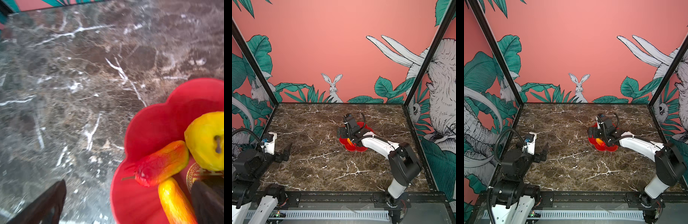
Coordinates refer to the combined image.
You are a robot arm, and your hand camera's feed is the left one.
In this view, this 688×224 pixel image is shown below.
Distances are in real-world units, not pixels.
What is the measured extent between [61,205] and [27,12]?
1.985ft

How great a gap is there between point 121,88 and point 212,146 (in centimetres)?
17.9

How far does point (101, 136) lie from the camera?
0.804 ft

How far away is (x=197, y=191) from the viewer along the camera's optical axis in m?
0.07

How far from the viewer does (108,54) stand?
0.30m

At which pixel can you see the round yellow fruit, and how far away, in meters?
(217,139), 0.120 meters

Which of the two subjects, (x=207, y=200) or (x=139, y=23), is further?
(x=139, y=23)

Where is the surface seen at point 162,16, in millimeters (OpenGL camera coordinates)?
(113, 197, -269)

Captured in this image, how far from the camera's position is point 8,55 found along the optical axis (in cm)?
45.2

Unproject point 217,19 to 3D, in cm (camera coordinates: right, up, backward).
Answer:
(20.0, 16.5, -21.9)

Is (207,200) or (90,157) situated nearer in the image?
(207,200)

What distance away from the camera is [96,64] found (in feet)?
0.99

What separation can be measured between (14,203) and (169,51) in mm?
422

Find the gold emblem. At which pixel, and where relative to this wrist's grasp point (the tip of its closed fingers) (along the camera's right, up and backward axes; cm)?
(196, 173), offset (11.3, -3.1, -7.6)

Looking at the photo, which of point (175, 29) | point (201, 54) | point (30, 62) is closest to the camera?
point (201, 54)

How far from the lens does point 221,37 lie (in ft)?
0.68

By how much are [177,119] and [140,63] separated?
138 millimetres

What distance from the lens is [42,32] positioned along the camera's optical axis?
1.374 ft

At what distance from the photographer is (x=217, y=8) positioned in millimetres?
225
